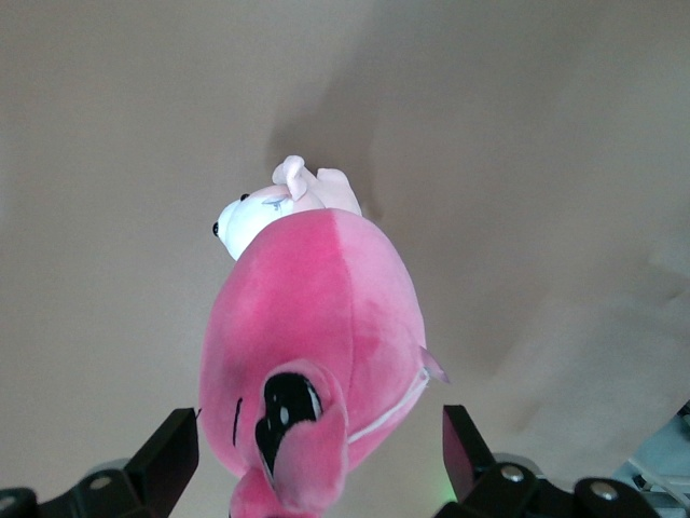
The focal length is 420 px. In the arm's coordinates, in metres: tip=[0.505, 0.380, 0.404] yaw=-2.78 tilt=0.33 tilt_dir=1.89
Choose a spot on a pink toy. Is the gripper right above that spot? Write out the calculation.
Pink toy: pixel (317, 364)
Spot straight below the gripper: (339, 172)
Gap right in the image ≈ 0.001 m
Gap up in the image ≈ 0.034 m, after correcting for the viewing angle (in raw pixels, the point is below the landing spot)
Image right, in the arm's axes = (cos(yaw), sin(yaw)) = (cos(-2.78), sin(-2.78)) = (-0.935, -0.354)
Image up, in the arm's axes = (-sin(yaw), cos(yaw)) = (0.354, -0.935)
Move = gap right × image right + gap up × image up = 0.001 × (-0.935, -0.354) + 0.034 × (0.354, -0.935) = (0.011, -0.032) m
New position = tip + move = (0.505, 0.380) + (0.011, -0.032) = (0.516, 0.348) m
Length of the move = √(0.011² + (-0.032)²) = 0.034 m
Lined up (within 0.02 m)? 0.034 ≥ 0.02, so no
